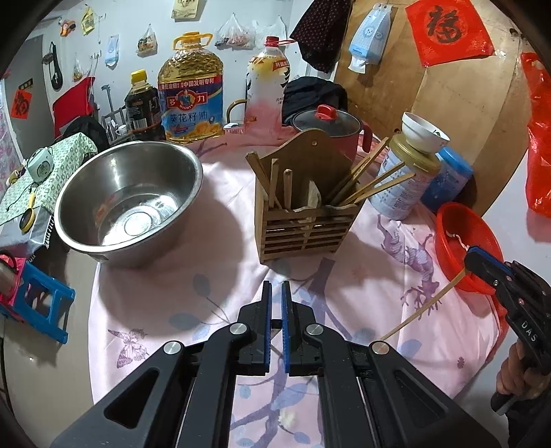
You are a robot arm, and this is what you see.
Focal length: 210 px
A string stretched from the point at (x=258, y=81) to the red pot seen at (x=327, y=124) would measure 7.6 in.
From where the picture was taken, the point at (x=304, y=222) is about 11.3 in away.
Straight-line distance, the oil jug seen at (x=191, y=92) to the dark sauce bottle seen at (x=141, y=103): 4.9 in.
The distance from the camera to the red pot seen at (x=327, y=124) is 16.3 in.
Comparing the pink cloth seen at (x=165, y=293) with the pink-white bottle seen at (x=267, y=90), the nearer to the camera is the pink cloth.
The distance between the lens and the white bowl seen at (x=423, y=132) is 11.7 in.
